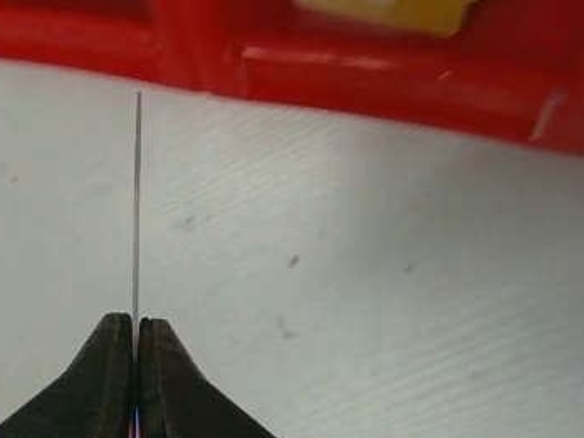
the spot at column 423, row 57 depth estimate ... 8.8 inches
the spot at column 516, row 307 depth value ... 10.9 inches
the spot at column 153, row 158 observed depth ... 11.8 inches
the spot at column 133, row 12 distance from viewpoint ... 9.9 inches
the spot at column 557, row 294 distance to camera ... 10.8 inches
camera range to the spot at column 239, row 418 ... 3.5 inches
